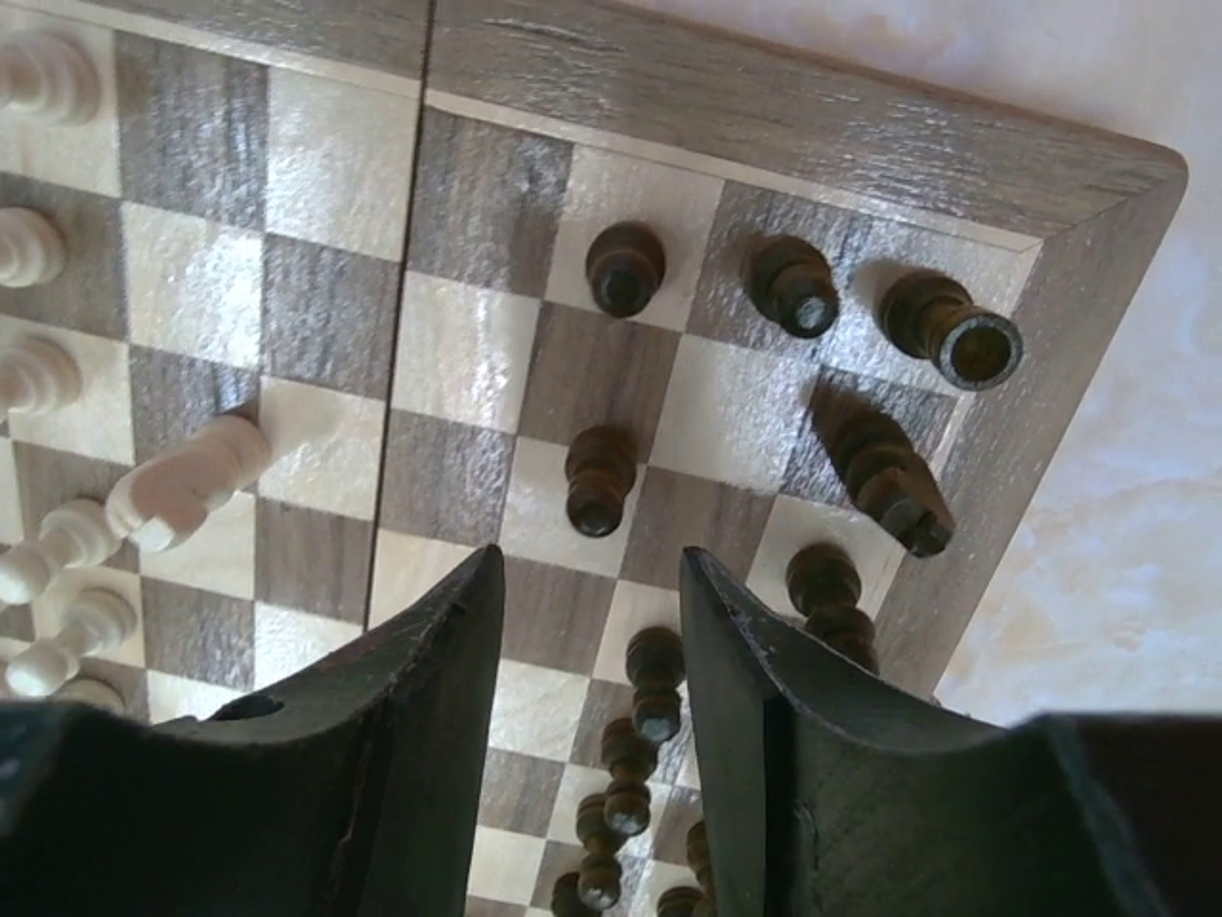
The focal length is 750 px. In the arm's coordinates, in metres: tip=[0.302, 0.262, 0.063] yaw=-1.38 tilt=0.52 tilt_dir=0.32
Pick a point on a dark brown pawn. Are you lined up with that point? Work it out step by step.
Dark brown pawn: pixel (600, 467)
Spot straight below the gripper: (601, 514)
Gap right in the picture ≈ 0.000 m
Gap up in the picture ≈ 0.017 m
Picture right, in the arm's axes = (cos(yaw), sin(yaw)) = (cos(-1.38), sin(-1.38)) = (0.190, -0.982)
Picture up, in the arm's axes = (-sin(yaw), cos(yaw)) = (0.982, 0.190)
Move = gap right × picture right + gap up × picture up = 0.000 × (0.190, -0.982) + 0.017 × (0.982, 0.190) = (0.017, 0.003) m
Goal = tip + move = (0.302, 0.262) + (0.017, 0.003) = (0.319, 0.265) m
Distance to move = √(0.017² + 0.003²) = 0.017 m
Lined up (within 0.02 m)? 0.017 < 0.02, so yes
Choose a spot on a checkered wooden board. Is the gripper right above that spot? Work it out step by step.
Checkered wooden board: pixel (231, 201)
Spot straight below the gripper: (601, 514)
Gap right in the picture ≈ -0.075 m
Gap up in the picture ≈ 0.067 m
Picture right, in the arm's axes = (cos(yaw), sin(yaw)) = (cos(-1.38), sin(-1.38)) = (0.190, -0.982)
Picture up, in the arm's axes = (-sin(yaw), cos(yaw)) = (0.982, 0.190)
Move = gap right × picture right + gap up × picture up = -0.075 × (0.190, -0.982) + 0.067 × (0.982, 0.190) = (0.052, 0.086) m
Goal = tip + move = (0.302, 0.262) + (0.052, 0.086) = (0.354, 0.348) m
Distance to move = √(0.052² + 0.086²) = 0.100 m
Lined up (within 0.02 m)? 0.100 ≥ 0.02, so no
